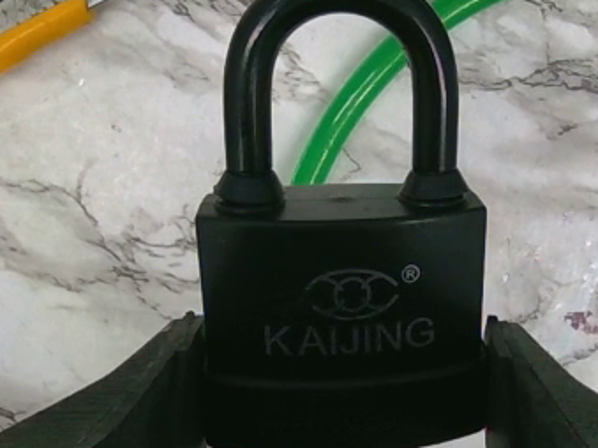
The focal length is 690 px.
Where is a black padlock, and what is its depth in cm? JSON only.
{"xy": [344, 290], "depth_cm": 12.3}
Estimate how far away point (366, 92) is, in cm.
25.4
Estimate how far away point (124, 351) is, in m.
0.298
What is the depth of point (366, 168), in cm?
27.5
